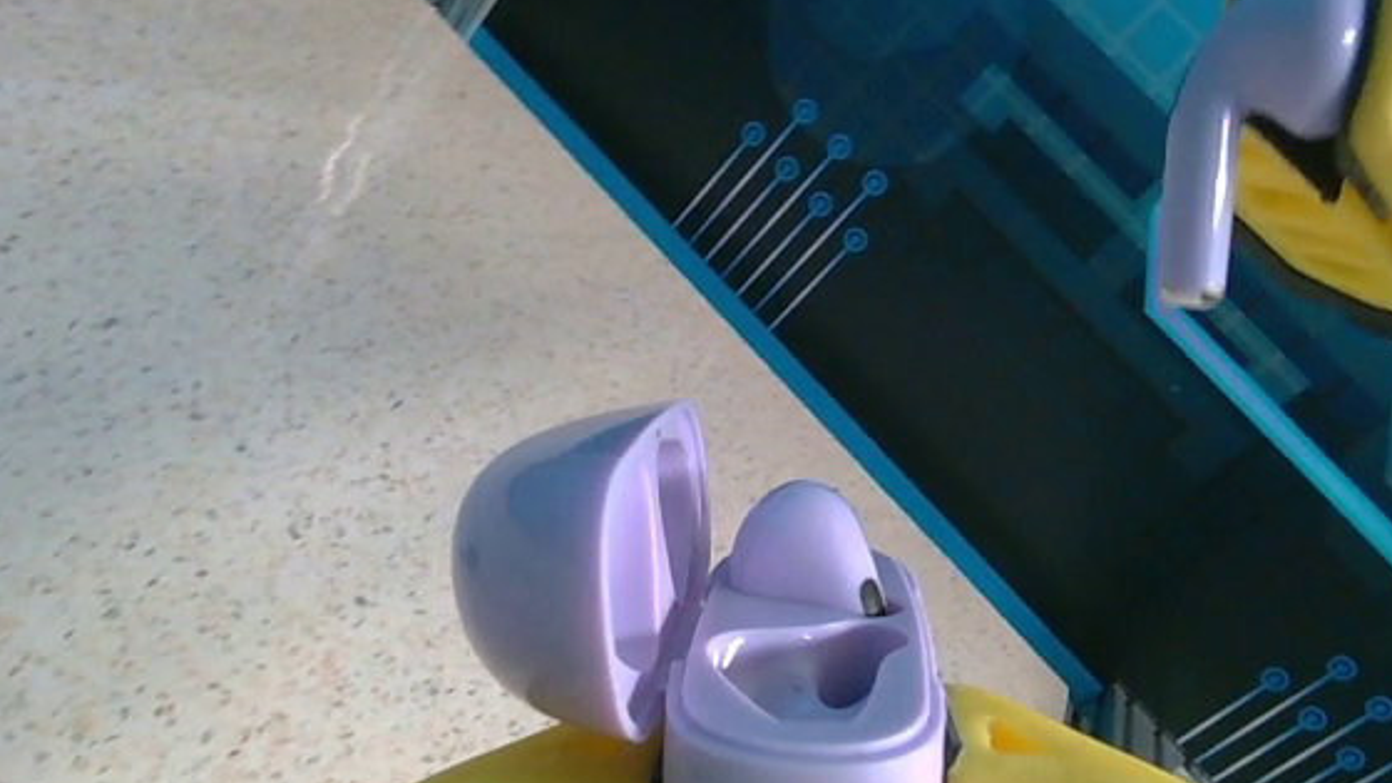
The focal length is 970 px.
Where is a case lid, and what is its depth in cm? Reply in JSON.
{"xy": [580, 560], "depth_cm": 6.4}
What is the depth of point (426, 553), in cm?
35.2
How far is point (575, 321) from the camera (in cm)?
53.9
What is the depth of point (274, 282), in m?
0.40
